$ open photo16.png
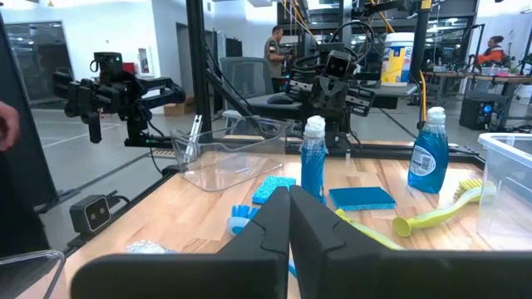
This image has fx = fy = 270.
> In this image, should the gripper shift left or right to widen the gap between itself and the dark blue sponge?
left
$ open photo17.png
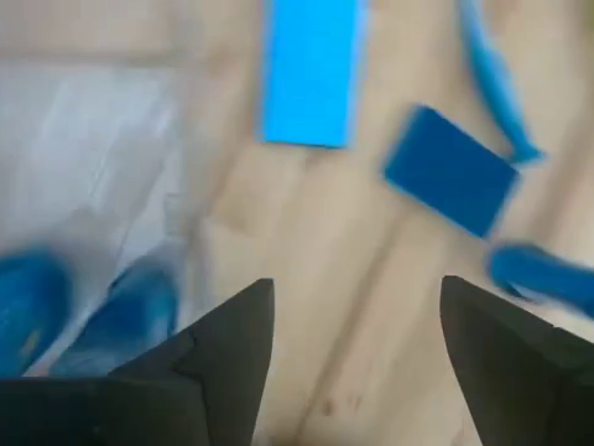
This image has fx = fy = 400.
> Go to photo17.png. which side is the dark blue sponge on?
right
